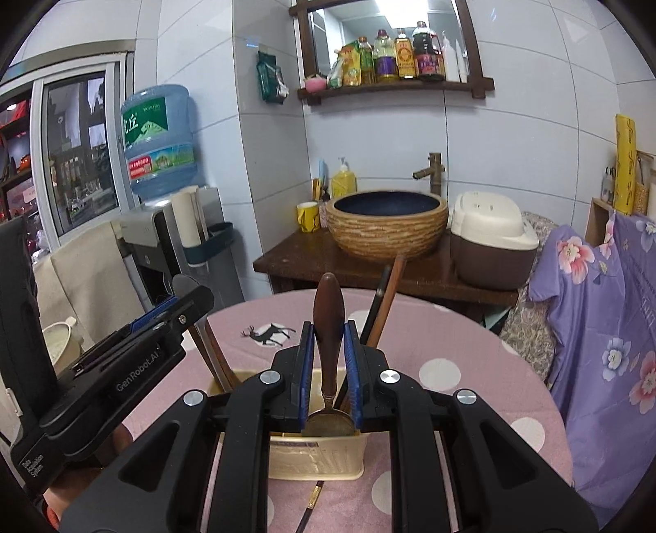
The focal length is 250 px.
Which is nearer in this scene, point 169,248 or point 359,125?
point 169,248

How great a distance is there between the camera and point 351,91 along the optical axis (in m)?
0.791

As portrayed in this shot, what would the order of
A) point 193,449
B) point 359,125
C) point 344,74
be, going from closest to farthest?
1. point 193,449
2. point 344,74
3. point 359,125

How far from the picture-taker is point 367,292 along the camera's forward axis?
22.92 inches

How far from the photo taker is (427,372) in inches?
14.07

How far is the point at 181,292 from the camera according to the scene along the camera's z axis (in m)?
0.172

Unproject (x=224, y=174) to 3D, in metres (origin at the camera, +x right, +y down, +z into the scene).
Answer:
(-0.358, -0.310, 0.774)

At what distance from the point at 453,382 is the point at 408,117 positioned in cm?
89.2

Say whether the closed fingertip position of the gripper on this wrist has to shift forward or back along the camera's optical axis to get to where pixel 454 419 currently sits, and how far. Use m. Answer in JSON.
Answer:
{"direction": "back", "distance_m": 0.068}

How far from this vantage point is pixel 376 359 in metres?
0.096

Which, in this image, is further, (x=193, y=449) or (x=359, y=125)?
(x=359, y=125)

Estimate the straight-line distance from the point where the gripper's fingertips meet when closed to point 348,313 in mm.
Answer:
401

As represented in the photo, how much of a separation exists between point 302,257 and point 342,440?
67.0 cm

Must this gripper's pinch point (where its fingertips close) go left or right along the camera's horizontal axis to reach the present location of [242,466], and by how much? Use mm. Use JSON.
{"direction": "left", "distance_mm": 22}

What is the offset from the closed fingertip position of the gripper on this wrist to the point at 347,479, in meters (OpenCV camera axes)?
(0.021, 0.220, 0.090)

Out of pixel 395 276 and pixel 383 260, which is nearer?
pixel 395 276

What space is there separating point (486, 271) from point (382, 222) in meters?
0.278

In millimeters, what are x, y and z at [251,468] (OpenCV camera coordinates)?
(-18, 48, 43)

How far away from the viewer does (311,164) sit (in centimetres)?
106.3

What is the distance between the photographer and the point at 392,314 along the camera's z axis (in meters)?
0.502

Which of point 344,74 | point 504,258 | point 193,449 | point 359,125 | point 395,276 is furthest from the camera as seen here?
point 359,125

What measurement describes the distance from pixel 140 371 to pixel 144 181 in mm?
815

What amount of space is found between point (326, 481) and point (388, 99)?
1097mm

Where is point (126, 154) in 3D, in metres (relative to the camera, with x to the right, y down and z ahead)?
(-0.684, -0.370, 0.583)

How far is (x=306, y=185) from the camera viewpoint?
3.485 feet

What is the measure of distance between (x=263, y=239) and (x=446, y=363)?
695 mm

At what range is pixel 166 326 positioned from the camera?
92mm
